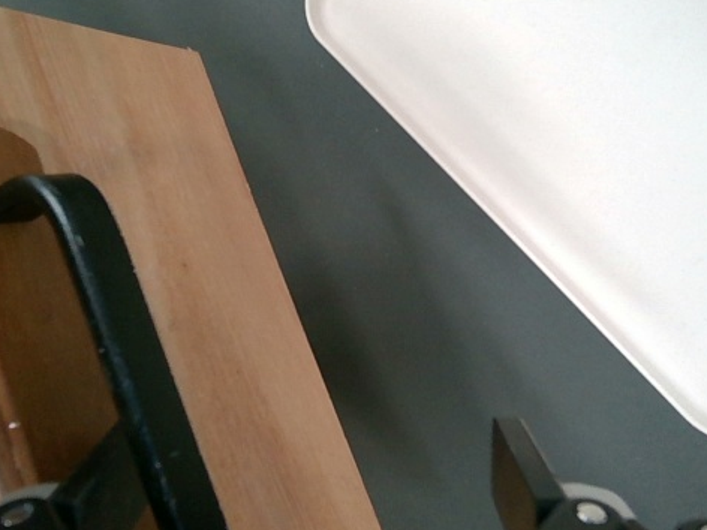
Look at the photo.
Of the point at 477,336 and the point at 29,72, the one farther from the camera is the point at 477,336.
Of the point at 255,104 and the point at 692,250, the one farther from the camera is the point at 255,104.
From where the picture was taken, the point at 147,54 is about 219 millimetres away.
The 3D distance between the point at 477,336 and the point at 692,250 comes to 134 millimetres.
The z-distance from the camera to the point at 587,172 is 323 millimetres.
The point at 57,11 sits 503 millimetres from the camera.
